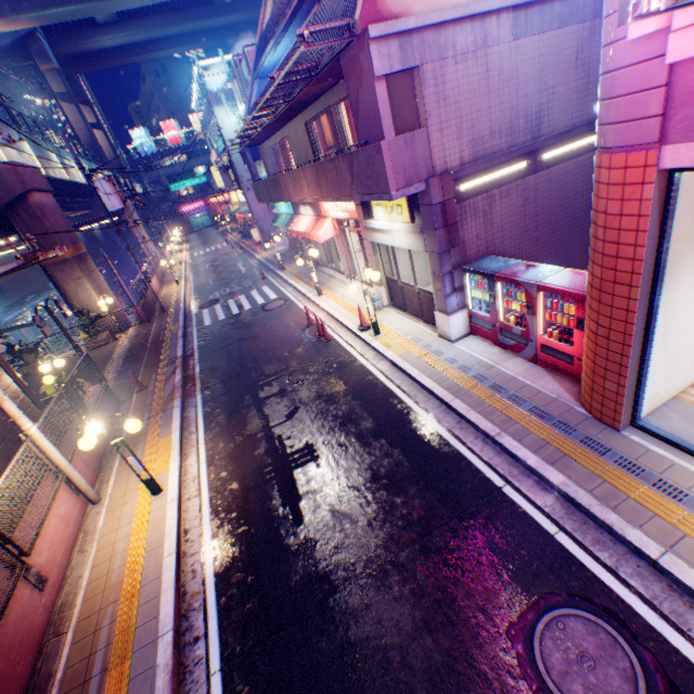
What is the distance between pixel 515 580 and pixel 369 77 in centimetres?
919

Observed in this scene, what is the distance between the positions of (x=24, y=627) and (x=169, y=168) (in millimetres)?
83051

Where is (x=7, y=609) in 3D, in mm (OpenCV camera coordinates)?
(-4941, 3822, 5043)

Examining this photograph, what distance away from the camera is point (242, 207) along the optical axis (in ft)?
127

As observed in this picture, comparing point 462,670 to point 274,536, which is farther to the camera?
point 274,536

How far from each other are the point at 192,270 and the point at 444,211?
31.5 metres

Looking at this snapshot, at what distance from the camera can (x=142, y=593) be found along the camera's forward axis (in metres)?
5.91

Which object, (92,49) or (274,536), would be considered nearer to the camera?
(274,536)

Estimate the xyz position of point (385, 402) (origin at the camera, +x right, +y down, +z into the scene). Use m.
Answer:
(0.98, 1.42, 8.84)

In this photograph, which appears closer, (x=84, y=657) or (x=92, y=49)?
(x=84, y=657)

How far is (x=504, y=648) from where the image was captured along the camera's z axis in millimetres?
4230

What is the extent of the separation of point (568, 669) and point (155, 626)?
225 inches

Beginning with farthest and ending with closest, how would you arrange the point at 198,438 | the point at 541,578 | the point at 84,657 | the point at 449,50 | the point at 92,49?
the point at 92,49, the point at 198,438, the point at 449,50, the point at 84,657, the point at 541,578

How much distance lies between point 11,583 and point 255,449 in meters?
4.52

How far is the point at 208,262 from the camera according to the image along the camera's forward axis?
116 ft

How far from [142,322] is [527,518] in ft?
69.6

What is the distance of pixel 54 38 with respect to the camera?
39375mm

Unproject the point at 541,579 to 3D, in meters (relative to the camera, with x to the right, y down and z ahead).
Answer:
(2.65, 3.17, 4.73)

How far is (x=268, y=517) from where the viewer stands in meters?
6.80

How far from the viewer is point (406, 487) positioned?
21.5 ft

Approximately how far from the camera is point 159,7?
40844mm

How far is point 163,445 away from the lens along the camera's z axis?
9.51m

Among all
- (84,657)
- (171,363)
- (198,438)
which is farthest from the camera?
(171,363)
